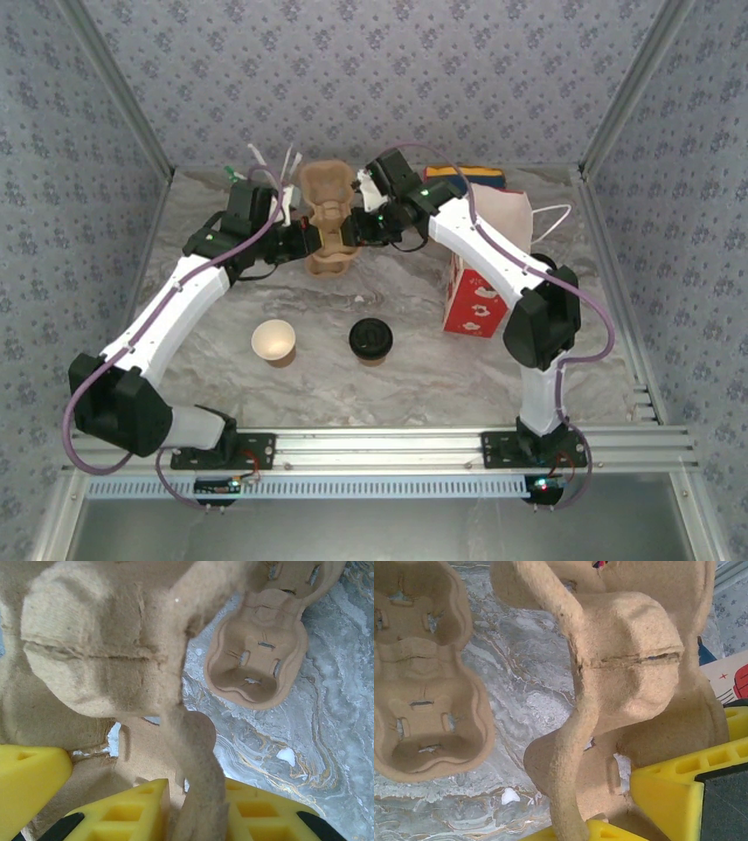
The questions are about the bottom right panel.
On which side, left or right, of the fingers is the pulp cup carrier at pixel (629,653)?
right

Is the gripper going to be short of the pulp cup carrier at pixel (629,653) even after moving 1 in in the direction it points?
No.

